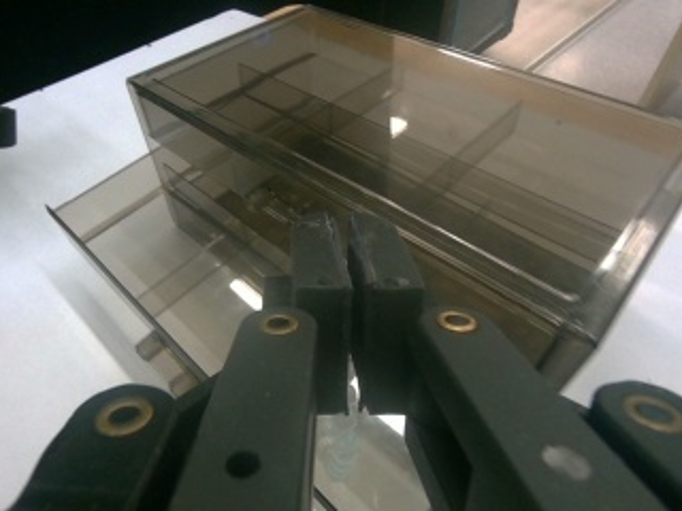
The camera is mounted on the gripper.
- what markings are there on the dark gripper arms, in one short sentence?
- they have round brass-colored rings set into them.
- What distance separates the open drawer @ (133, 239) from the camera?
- 28 centimeters
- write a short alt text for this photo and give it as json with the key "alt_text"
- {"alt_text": "a black robot gripper in front of a smoky see-through organizer on a white surface"}
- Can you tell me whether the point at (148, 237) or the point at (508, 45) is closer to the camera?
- the point at (148, 237)
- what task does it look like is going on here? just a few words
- opening or closing a drawer
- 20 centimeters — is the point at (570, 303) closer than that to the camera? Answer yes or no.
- yes
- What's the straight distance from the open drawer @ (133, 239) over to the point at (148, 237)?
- 1 centimeter
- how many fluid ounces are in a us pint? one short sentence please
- there are 16 us fluid ounces in a us pint.
